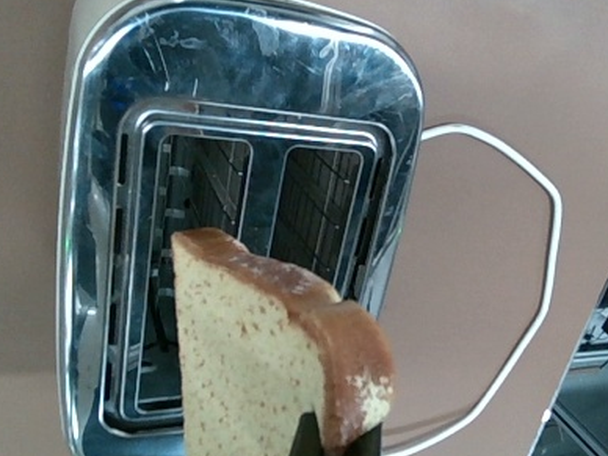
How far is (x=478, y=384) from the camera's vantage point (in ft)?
2.159

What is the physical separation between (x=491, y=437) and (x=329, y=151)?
552 millimetres

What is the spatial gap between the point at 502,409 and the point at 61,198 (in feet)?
1.936

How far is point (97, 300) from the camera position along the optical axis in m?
0.271

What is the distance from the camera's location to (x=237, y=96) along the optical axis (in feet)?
0.812

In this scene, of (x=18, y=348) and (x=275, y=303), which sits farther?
(x=18, y=348)

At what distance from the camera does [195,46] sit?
236 millimetres

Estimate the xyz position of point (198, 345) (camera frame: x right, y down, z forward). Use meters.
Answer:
(-0.035, 0.040, 0.212)

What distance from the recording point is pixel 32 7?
0.373 metres

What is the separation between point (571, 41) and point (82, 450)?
47.4 centimetres

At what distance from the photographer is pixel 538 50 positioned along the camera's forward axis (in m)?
0.494

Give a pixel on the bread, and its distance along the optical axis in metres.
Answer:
[262, 384], 0.174 metres

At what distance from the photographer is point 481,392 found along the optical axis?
26.21 inches

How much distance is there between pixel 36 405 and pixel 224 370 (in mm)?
350

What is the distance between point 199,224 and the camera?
0.935 ft

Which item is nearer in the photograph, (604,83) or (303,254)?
(303,254)

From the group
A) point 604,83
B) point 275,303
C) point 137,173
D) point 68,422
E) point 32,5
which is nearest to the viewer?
point 275,303

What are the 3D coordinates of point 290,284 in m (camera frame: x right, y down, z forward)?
(-0.003, 0.016, 0.170)
